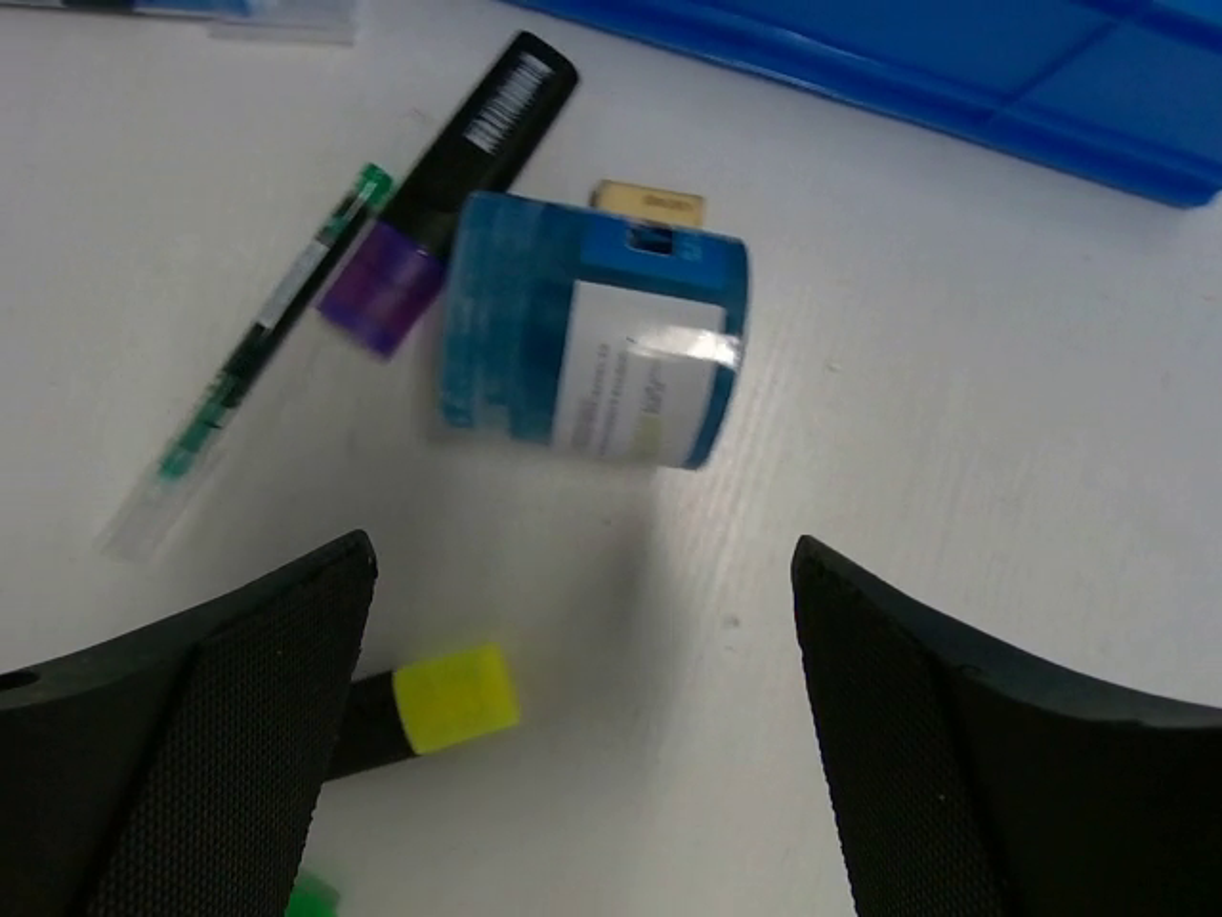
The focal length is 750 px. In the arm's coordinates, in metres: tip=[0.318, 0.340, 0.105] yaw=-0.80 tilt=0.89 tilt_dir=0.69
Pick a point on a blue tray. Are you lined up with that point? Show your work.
Blue tray: at (1100, 90)
Going straight down, the gripper lands at: (561, 520)
Error right in the picture ~ 0.147 m
Error up in the picture ~ 0.124 m
Picture right, in the arm's axes = (cos(yaw), sin(yaw)) = (cos(-0.80), sin(-0.80)) = (0.697, -0.717)
Picture up, in the arm's axes = (-sin(yaw), cos(yaw)) = (0.717, 0.697)
Move = error right * picture right + error up * picture up = 0.147 * (0.697, -0.717) + 0.124 * (0.717, 0.697) = (0.191, -0.019) m
New position = tip + move = (0.318, 0.340) + (0.191, -0.019) = (0.509, 0.321) m
Length of the move = sqrt(0.191**2 + (-0.019)**2) = 0.192 m
Lined up (within 0.02 m)? 0.192 >= 0.02, so no
